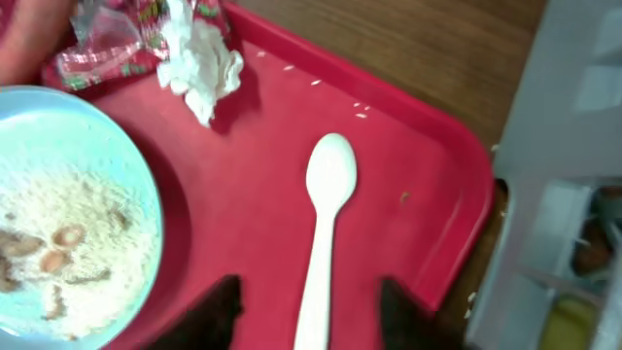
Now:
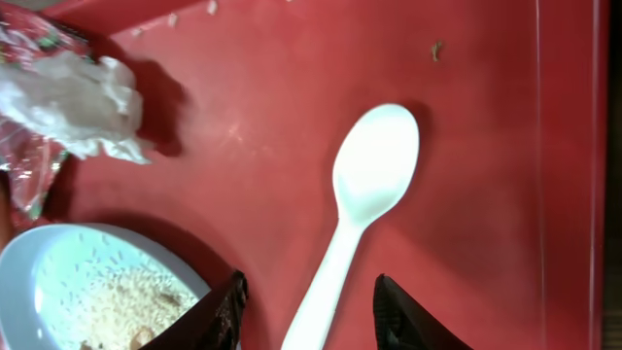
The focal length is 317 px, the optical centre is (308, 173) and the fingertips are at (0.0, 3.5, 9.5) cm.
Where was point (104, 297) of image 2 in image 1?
[61, 181]
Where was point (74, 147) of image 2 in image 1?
[172, 81]
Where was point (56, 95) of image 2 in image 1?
[199, 50]
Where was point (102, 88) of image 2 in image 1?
[225, 69]
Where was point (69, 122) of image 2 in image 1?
[198, 73]
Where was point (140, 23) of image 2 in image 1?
[266, 51]
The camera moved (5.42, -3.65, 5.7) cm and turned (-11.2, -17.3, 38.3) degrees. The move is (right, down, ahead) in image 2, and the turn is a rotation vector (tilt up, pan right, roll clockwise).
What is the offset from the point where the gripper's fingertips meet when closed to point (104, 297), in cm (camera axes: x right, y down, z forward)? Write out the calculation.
Same point in image 1: (61, 181)
Lens distortion: small
Without the rotation = (61, 181) rotated by (11.2, 17.3, -38.3) degrees = (215, 225)
Parallax in x = 215 - 104 = 111 px
Pixels from centre = 215 - 308 = -93 px
Depth = (focal length * move right - pixels from centre * move ahead) / parallax = (317 * 5.42 - (-93) * 5.7) / 111 = (1718.14 - (-530.1)) / 111 = 2248.24 / 111 = 20.3 cm
Right of the camera = (x - centre x) * depth / focal length = (104 - 308) * 20.3 / 317 = -13.1 cm
Down from the camera = (y - centre y) * depth / focal length = (297 - 173) * 20.3 / 317 = 7.9 cm
Offset = (right, down, depth) - fingertips = (-13.1, 7.9, 20.3) - (0.0, 3.5, 9.5) = (-13.1, 4.4, 10.8) cm
Would the fingertips close on that exact spot? no
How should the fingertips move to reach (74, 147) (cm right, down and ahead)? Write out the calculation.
Same point in image 1: (172, 81)
Lens distortion: small
Without the rotation = (172, 81) rotated by (11.2, 17.3, -38.3) degrees = (221, 99)
Parallax in x = 221 - 74 = 147 px
Pixels from centre = 221 - 308 = -87 px
Depth = (focal length * move right - pixels from centre * move ahead) / parallax = (317 * 5.42 - (-87) * 5.7) / 147 = (1718.14 - (-495.9)) / 147 = 2214.04 / 147 = 15.1 cm
Right of the camera ≈ -11.3 cm
Down from the camera ≈ -1.3 cm
Offset = (right, down, depth) - fingertips = (-11.3, -1.3, 15.1) - (0.0, 3.5, 9.5) = (-11.3, -4.8, 5.6) cm
Would the fingertips close on that exact spot? no
